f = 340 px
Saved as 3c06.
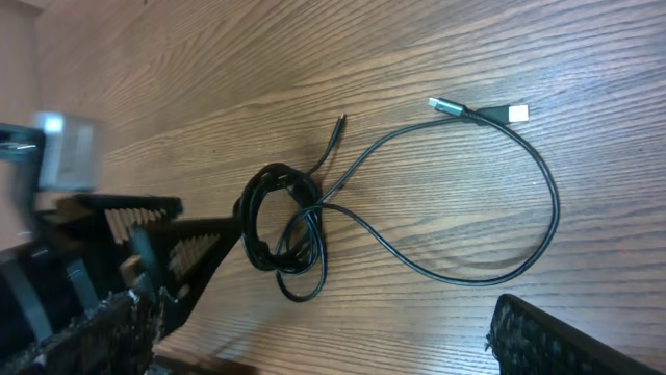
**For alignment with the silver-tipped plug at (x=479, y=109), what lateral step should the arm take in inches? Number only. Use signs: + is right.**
+4.9

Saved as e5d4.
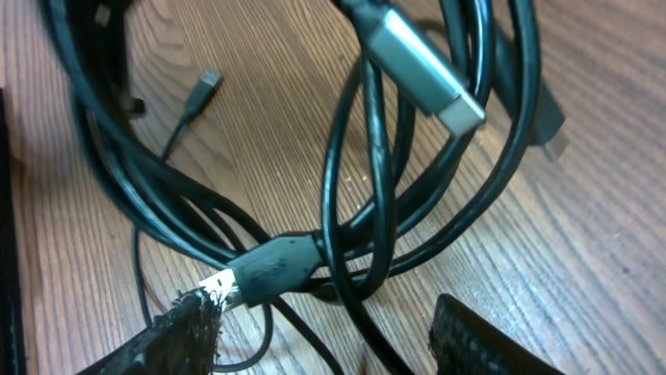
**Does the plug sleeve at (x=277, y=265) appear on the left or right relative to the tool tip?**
left

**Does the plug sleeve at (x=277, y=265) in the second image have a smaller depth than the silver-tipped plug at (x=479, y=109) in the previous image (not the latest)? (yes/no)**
Yes.

